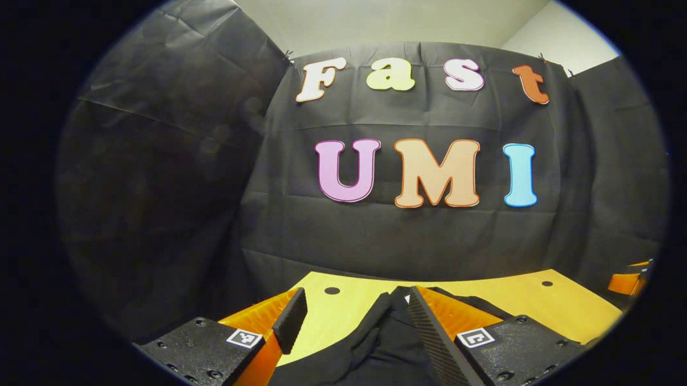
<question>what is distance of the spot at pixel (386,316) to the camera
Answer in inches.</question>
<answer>16.6 inches</answer>
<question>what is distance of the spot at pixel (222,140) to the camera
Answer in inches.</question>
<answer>29.2 inches</answer>
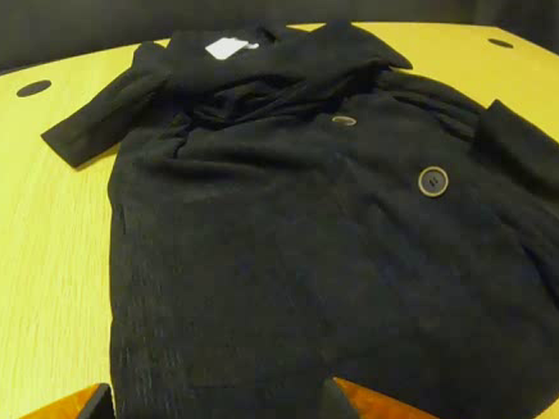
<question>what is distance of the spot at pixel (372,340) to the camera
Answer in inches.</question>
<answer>6.6 inches</answer>
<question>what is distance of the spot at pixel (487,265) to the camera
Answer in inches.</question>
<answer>7.6 inches</answer>
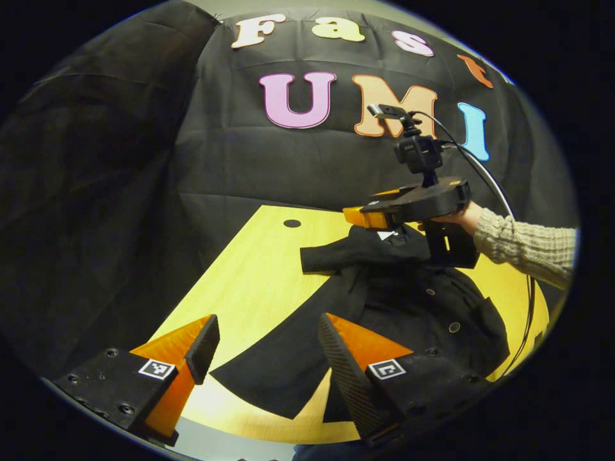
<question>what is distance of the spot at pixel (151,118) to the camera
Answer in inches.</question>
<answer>17.6 inches</answer>
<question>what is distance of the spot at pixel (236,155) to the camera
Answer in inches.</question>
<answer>28.4 inches</answer>
